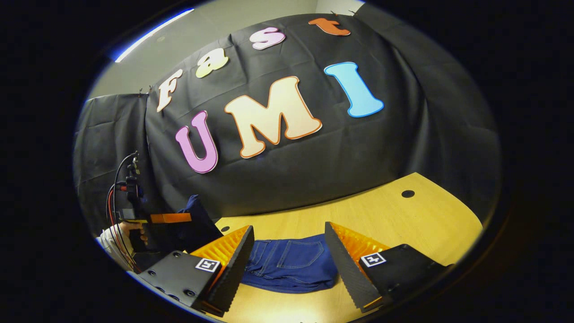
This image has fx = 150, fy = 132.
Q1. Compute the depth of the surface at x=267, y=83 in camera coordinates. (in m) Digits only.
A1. 0.543

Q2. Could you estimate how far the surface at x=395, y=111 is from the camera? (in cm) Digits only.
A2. 46.9

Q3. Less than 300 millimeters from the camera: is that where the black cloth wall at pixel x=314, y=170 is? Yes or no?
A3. No.

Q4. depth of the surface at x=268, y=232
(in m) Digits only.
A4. 0.528

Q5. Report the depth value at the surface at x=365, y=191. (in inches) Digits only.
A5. 22.6

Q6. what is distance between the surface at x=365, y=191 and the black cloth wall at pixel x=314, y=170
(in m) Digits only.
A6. 0.269

